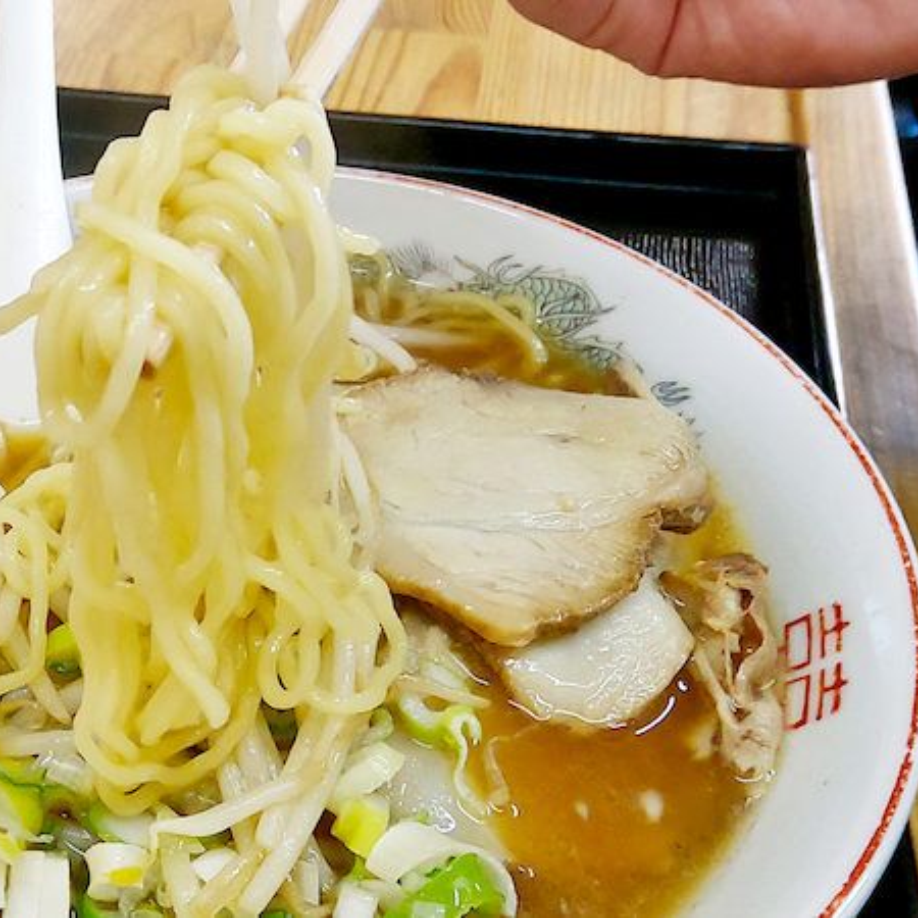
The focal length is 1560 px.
Q1. The chashu pork slice located at 517,494 width? I need it in centimeters. Round it.
A1. approx. 6 centimetres

Q2. Checking: how far is the chashu pork slice located at 517,494 from my camera right now? I need it in centimeters. Round it.
A2. approx. 28 centimetres

